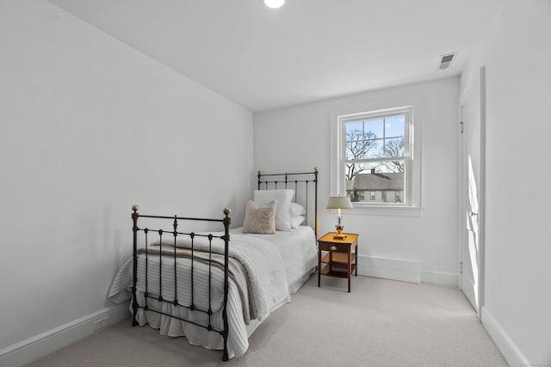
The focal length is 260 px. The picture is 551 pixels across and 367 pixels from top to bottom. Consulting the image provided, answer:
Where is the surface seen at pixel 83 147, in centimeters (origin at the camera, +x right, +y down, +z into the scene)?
(-159, -30, 215)

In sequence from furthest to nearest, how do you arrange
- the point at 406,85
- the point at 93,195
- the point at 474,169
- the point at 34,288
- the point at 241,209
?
the point at 241,209 → the point at 406,85 → the point at 474,169 → the point at 93,195 → the point at 34,288

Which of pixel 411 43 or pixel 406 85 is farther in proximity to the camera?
pixel 406 85

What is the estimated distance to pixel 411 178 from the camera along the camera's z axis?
3502mm

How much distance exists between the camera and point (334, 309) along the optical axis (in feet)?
8.53

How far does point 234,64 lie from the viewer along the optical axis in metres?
2.89

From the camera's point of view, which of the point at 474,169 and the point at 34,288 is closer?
the point at 34,288

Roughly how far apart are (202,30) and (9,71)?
1.40m

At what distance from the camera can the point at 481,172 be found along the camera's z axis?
2303 mm

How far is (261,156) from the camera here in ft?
14.7

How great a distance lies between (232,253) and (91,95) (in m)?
1.79

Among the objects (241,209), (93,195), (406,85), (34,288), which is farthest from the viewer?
(241,209)

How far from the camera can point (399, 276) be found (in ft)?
11.3

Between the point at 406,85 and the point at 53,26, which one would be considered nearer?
the point at 53,26

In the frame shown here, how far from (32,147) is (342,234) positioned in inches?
130

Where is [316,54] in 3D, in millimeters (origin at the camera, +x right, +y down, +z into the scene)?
(423, -1335, 2695)

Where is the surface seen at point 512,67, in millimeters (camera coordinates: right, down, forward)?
(1605, -786, 1764)

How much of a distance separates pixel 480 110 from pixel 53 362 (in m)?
3.90

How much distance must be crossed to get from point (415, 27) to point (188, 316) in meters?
3.08

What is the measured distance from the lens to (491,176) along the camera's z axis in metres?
2.14

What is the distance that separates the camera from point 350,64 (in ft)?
9.52

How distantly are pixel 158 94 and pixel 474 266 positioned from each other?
12.2ft

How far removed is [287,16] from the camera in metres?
2.11
